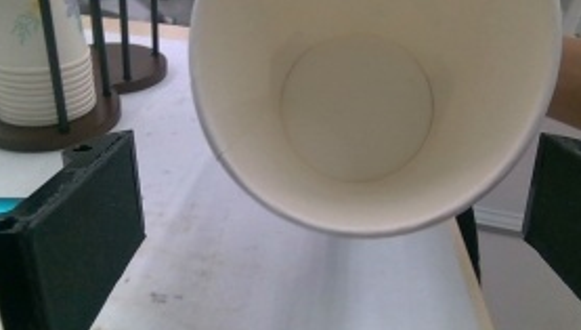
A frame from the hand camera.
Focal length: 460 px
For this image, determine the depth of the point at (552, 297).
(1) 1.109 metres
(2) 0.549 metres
(1)

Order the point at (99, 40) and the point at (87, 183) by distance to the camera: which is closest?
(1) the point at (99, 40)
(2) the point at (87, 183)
(2)

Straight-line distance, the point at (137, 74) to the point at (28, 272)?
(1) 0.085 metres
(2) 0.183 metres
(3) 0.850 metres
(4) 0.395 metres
(4)

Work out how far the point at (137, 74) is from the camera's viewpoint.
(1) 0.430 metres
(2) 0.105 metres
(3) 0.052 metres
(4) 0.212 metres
(1)

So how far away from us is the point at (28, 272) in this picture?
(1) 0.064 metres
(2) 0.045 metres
(1)

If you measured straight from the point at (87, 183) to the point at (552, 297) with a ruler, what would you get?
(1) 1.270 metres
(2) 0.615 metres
(1)

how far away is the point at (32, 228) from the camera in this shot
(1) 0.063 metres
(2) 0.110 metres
(1)

